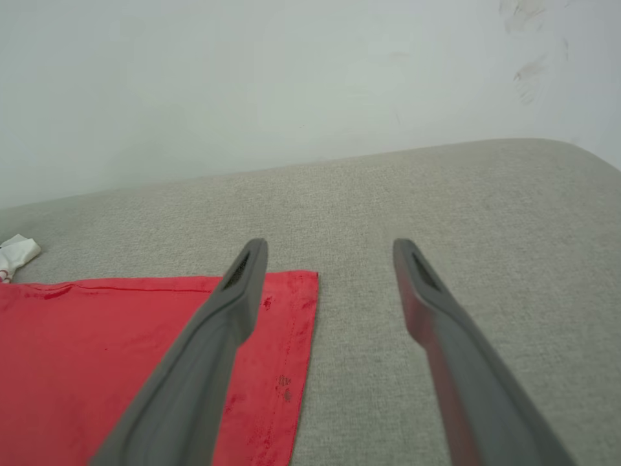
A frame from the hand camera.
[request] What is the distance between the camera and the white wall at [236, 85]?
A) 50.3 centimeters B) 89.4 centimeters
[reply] A)
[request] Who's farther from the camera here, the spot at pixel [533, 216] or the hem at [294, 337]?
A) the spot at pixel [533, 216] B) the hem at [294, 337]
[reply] A)
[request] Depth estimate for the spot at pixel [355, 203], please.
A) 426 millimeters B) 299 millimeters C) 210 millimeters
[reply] B)
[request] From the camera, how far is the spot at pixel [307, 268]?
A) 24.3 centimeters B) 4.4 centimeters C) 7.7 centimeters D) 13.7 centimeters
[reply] A)
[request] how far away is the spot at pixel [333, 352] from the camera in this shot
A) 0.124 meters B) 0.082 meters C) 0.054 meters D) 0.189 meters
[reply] D)
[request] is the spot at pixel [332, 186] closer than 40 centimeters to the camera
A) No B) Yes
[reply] B)
